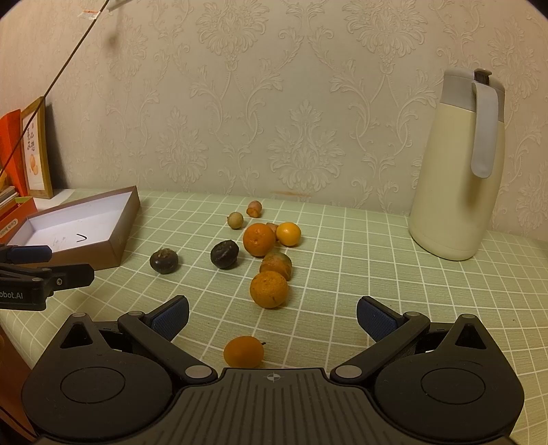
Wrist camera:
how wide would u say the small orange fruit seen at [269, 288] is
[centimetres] 3.9 cm or so.
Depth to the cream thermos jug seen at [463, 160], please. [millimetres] Its depth is about 244 mm.
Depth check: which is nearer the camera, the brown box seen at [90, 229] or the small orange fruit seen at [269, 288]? Should be the small orange fruit.
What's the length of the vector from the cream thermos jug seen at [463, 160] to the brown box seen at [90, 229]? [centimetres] It comes to 63.1 cm.
